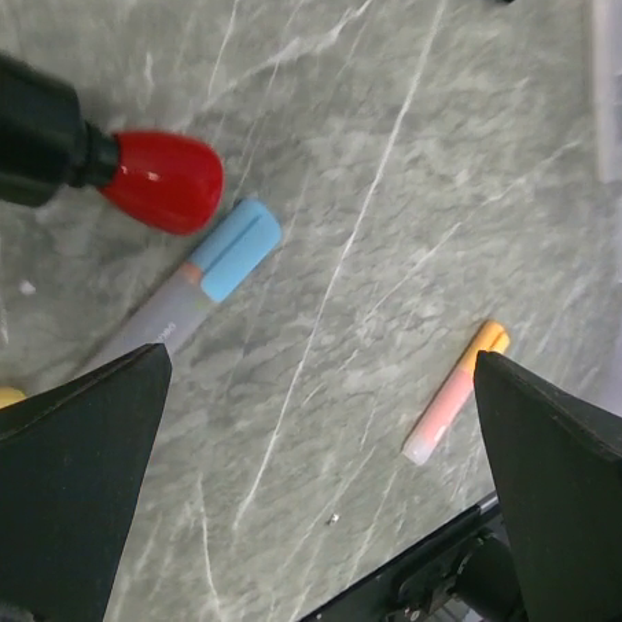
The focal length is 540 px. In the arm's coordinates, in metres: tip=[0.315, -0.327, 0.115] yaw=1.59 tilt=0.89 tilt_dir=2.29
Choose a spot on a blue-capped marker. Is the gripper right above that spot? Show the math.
Blue-capped marker: pixel (247, 236)
Going straight down, the gripper lands at: (165, 276)
Gap right in the image ≈ 0.032 m
Gap up in the image ≈ 0.012 m
Image right, in the arm's axes = (cos(yaw), sin(yaw)) = (cos(1.59), sin(1.59)) = (-0.019, 1.000)
Image up, in the arm's axes = (-sin(yaw), cos(yaw)) = (-1.000, -0.019)
Move = gap right * image right + gap up * image up = 0.032 * (-0.019, 1.000) + 0.012 * (-1.000, -0.019) = (-0.013, 0.032) m
New position = tip + move = (0.315, -0.327) + (-0.013, 0.032) = (0.302, -0.295) m
Distance to move = sqrt((-0.013)^2 + 0.032^2) = 0.035 m
Lined up (within 0.02 m)? 0.035 >= 0.02, so no
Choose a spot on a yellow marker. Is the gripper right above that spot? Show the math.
Yellow marker: pixel (490, 339)
Going straight down, the gripper lands at: (165, 276)
Gap right in the image ≈ 0.235 m
Gap up in the image ≈ -0.098 m
Image right, in the arm's axes = (cos(yaw), sin(yaw)) = (cos(1.59), sin(1.59)) = (-0.019, 1.000)
Image up, in the arm's axes = (-sin(yaw), cos(yaw)) = (-1.000, -0.019)
Move = gap right * image right + gap up * image up = 0.235 * (-0.019, 1.000) + (-0.098) * (-1.000, -0.019) = (0.094, 0.237) m
New position = tip + move = (0.315, -0.327) + (0.094, 0.237) = (0.409, -0.090) m
Distance to move = sqrt(0.094^2 + 0.237^2) = 0.255 m
Lined up (within 0.02 m)? 0.255 >= 0.02, so no
